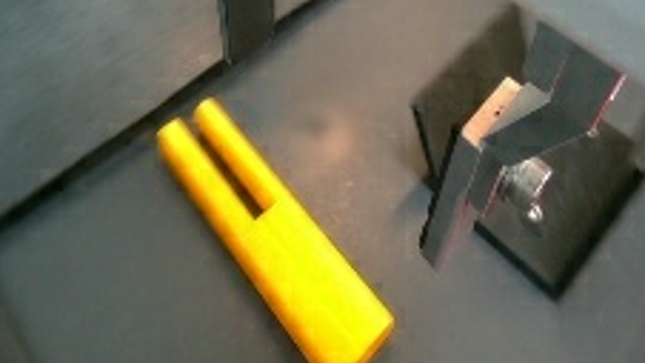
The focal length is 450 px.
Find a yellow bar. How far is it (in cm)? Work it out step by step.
Pixel: (309, 287)
Edges: (243, 265), (310, 217)
Span in the image = √((310 - 243)² + (265 - 217)²) = 82 px
Actual span ≈ 3.9 cm
Distance from the camera = focal length × actual span / span in the image = 450 × 3.9 / 82 = 21.4 cm
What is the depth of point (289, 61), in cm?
31.8
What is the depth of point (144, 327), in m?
0.216
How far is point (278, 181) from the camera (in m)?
0.246
